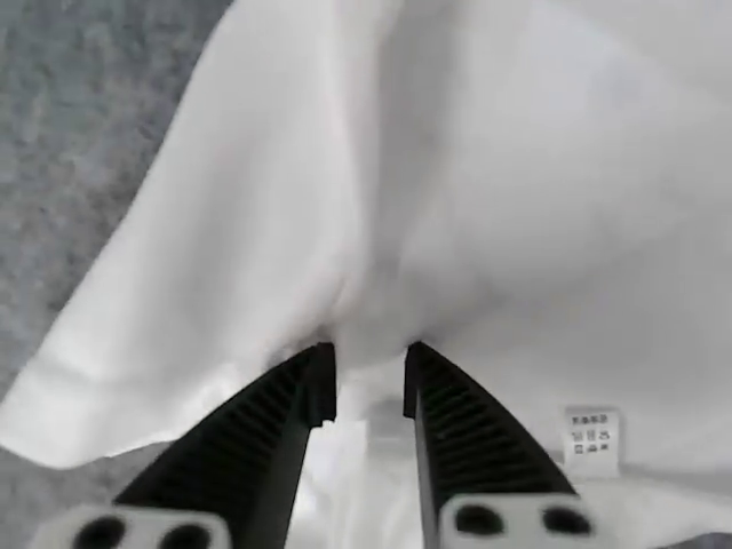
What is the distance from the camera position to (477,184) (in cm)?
11.7

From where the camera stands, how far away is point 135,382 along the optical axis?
140mm

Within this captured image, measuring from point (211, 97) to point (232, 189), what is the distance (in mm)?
21

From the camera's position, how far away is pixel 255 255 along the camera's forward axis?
12.7cm

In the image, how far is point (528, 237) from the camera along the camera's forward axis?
12.0 centimetres

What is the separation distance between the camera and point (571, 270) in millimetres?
121

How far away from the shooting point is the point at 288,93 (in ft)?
0.377

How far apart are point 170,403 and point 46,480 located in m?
0.050

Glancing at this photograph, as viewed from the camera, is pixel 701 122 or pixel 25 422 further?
pixel 25 422

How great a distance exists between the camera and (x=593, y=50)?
0.351 ft

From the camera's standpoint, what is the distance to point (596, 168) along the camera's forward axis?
4.48 inches

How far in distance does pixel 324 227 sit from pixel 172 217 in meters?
0.037

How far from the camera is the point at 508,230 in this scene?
120 millimetres

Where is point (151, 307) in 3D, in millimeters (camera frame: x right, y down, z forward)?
(-52, 9, 134)

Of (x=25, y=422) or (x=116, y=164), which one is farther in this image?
(x=25, y=422)

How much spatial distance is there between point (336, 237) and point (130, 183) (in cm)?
5.1

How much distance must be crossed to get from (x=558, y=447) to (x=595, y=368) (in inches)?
0.95

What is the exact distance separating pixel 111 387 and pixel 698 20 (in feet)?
0.532

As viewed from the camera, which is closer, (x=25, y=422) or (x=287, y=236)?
(x=287, y=236)

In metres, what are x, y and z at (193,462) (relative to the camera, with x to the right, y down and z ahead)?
(-0.027, 0.033, 0.089)

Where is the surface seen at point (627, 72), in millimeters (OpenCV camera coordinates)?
(56, -41, 108)
